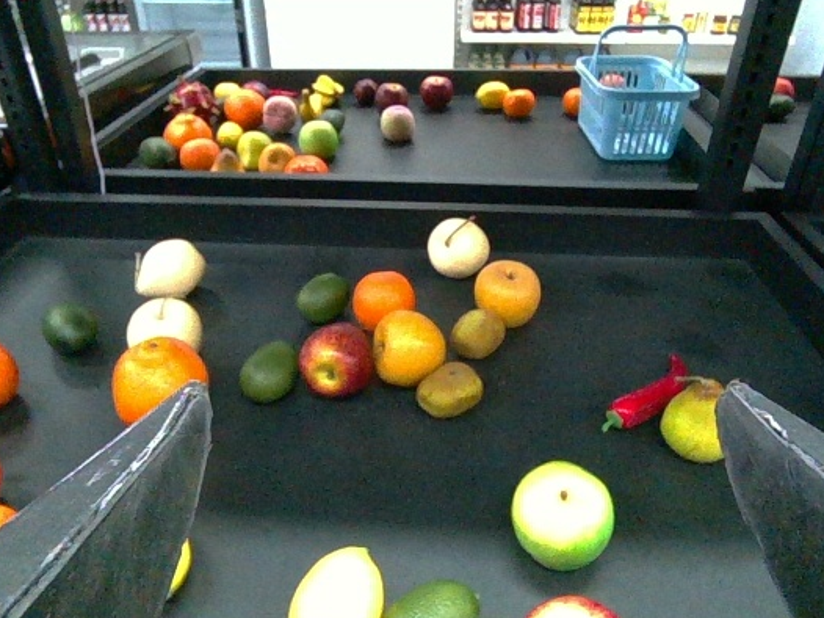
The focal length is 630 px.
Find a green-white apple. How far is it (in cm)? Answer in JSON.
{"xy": [563, 513], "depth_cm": 49.7}
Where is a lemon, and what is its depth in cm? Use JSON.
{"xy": [337, 590], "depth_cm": 44.6}
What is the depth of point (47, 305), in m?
0.851
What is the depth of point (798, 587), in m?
0.083
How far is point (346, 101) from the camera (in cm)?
167.1
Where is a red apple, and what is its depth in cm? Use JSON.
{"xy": [334, 361], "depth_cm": 65.9}
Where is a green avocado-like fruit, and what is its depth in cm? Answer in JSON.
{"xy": [437, 610], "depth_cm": 44.3}
